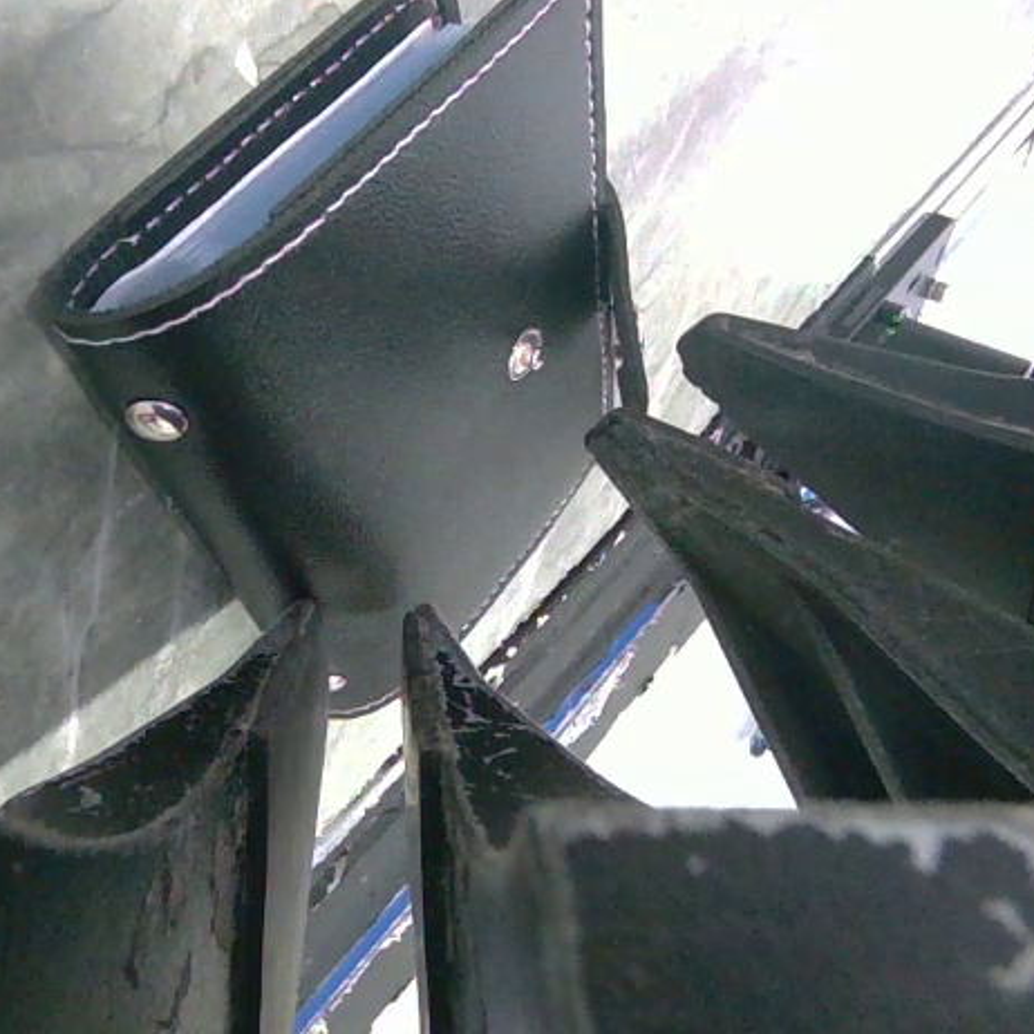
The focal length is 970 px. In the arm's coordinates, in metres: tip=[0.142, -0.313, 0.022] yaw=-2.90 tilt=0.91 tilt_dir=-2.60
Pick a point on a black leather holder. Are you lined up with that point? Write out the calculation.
Black leather holder: at (372, 468)
Where the gripper would land if it went straight down: (356, 613)
Error right in the picture ~ 0.003 m
Error up in the picture ~ 0.027 m
Picture right, in the arm's axes = (cos(yaw), sin(yaw)) = (cos(-2.90), sin(-2.90)) = (-0.971, -0.239)
Picture up, in the arm's axes = (-sin(yaw), cos(yaw)) = (0.239, -0.971)
Move = error right * picture right + error up * picture up = 0.003 * (-0.971, -0.239) + 0.027 * (0.239, -0.971) = (0.004, -0.027) m
Goal = tip + move = (0.142, -0.313) + (0.004, -0.027) = (0.146, -0.340) m
Length of the move = sqrt(0.004**2 + (-0.027)**2) = 0.027 m
Lined up (within 0.02 m)? 0.027 >= 0.02, so no
